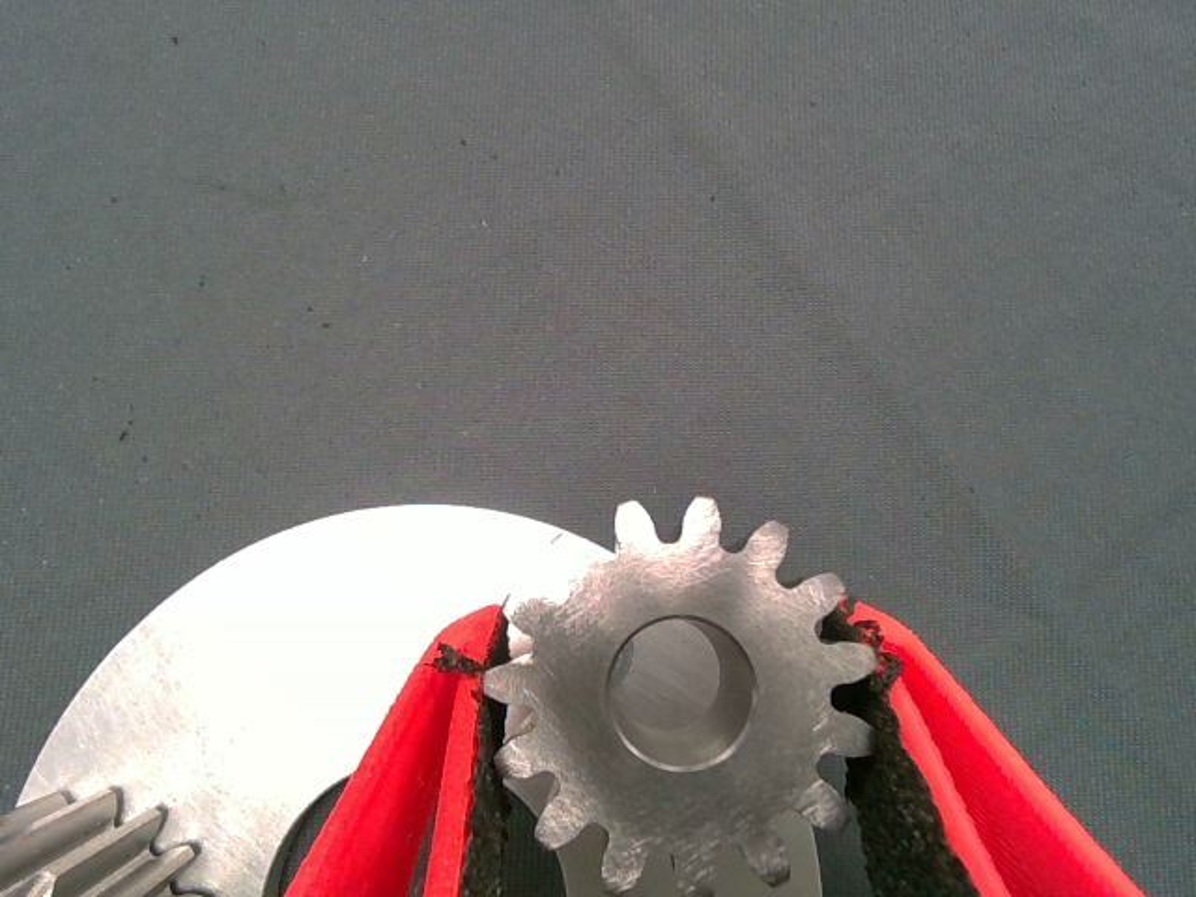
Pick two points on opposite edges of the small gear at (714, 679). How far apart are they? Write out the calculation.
Actual size ≈ 3.8 cm
Edge pixels: (548, 846), (819, 575)
Apparent size = sqrt((819 - 548)^2 + (846 - 575)^2) = 383 px
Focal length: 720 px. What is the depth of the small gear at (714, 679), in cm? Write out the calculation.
Depth = focal length * actual size / apparent size = 720 * 3.8 / 383 = 7.1 cm
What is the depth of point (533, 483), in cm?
13.7
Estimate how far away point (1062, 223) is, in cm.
15.2
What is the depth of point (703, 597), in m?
0.073
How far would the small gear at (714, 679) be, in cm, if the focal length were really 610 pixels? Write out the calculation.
Depth = focal length * actual size / apparent size = 610 * 3.8 / 383 = 6.1 cm
